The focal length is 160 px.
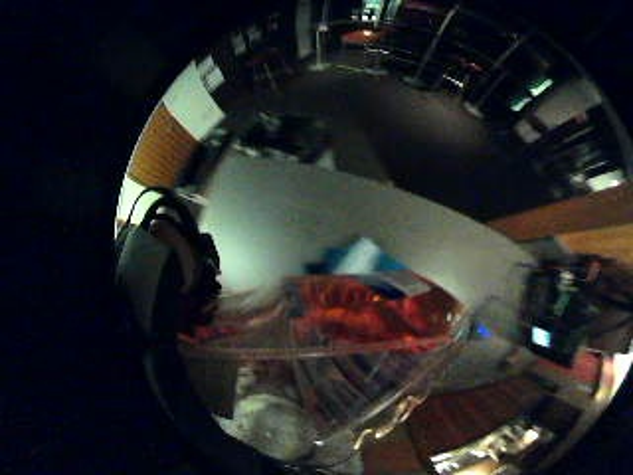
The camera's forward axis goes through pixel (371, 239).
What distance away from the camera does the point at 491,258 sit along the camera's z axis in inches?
18.62

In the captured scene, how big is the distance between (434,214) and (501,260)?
0.339 m

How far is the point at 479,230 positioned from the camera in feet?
1.557

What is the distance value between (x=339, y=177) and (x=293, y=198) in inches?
5.82

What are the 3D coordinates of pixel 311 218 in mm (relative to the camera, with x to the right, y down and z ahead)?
(-165, -58, 430)

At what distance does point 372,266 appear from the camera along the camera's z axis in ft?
1.400

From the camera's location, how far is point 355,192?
1.480ft

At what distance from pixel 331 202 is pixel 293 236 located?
141 millimetres

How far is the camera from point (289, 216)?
42.1 centimetres

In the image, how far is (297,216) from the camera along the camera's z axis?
42.5 cm

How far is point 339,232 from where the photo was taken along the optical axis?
434mm

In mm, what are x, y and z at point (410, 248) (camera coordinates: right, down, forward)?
(111, 25, 448)

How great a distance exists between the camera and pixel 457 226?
0.468 meters

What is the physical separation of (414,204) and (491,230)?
12.51 inches

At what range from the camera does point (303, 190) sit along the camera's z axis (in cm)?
43.5

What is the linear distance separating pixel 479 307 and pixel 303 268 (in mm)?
594

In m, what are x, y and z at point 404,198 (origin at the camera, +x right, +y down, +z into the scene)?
(0.098, -0.119, 0.462)

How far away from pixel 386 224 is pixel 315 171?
0.268 meters
